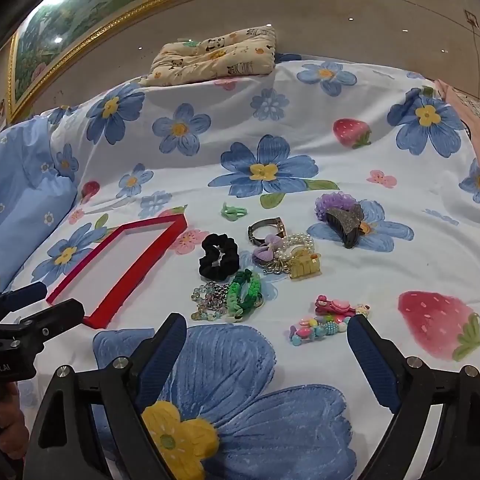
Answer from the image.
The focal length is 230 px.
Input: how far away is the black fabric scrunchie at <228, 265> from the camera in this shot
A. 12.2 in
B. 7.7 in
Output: A
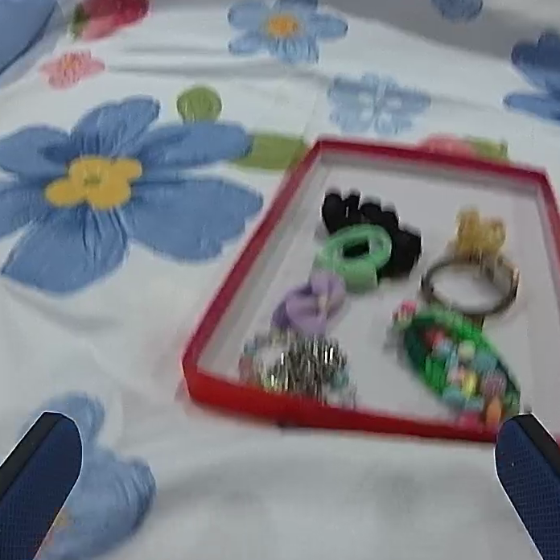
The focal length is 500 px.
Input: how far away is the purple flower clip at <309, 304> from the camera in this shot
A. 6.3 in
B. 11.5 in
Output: B
